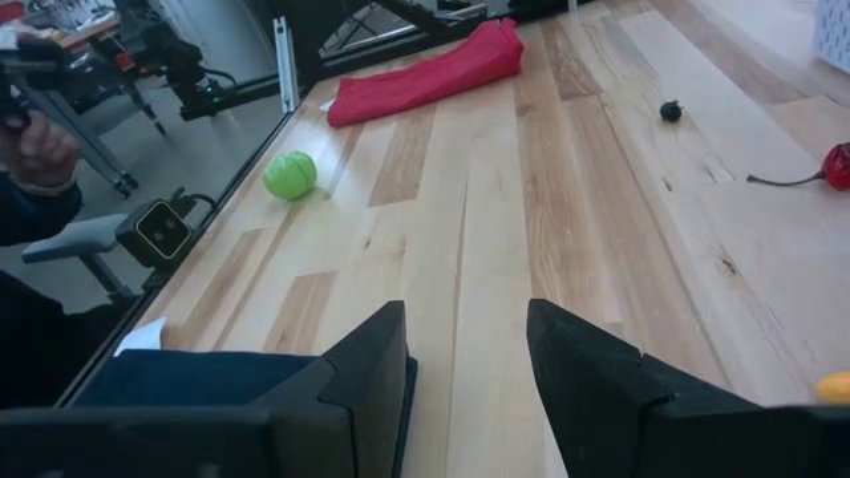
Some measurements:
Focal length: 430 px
**Question:** wrist camera: gripper needs up or down to point at the tiny dark ball? Tell me briefly.
**Answer:** That's a move up.

**Question:** Identify whether the tiny dark ball is left or right of the gripper in the image. Tell me briefly.
**Answer:** Right, as far as I can tell.

**Question:** Is the tiny dark ball still farther away than 0.18 m along the line the tool tip is pointing? Yes or no?
**Answer:** yes

